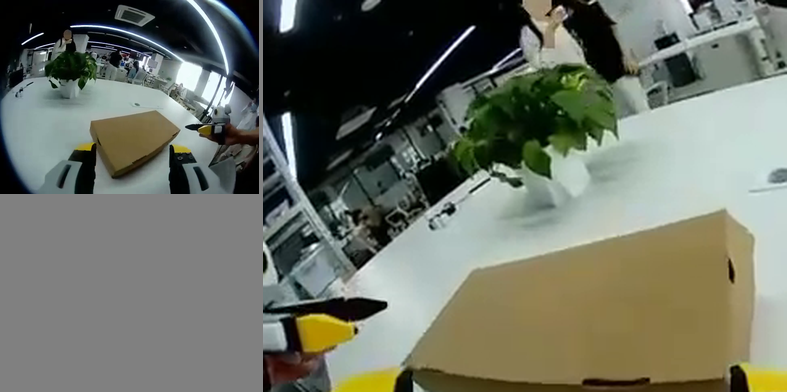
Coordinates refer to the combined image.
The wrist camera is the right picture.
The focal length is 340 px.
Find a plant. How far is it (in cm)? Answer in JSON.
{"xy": [544, 132], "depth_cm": 61.7}
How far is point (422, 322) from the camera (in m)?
0.573
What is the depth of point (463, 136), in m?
0.668
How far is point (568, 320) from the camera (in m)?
0.228
